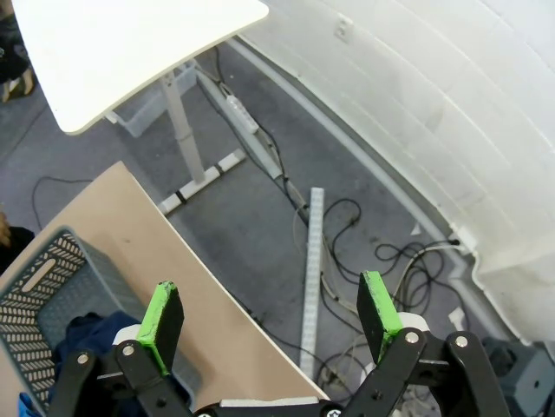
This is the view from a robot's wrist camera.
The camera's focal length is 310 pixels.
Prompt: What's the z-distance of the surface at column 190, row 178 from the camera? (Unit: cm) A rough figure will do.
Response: 150 centimeters.

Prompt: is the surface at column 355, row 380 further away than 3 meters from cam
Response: No.

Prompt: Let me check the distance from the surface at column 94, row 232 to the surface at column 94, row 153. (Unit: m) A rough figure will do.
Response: 1.27 meters.

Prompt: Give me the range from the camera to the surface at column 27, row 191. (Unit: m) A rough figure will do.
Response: 1.40 meters.

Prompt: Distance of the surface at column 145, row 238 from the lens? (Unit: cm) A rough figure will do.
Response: 50 centimeters.

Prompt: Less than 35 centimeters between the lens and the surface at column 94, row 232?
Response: No.

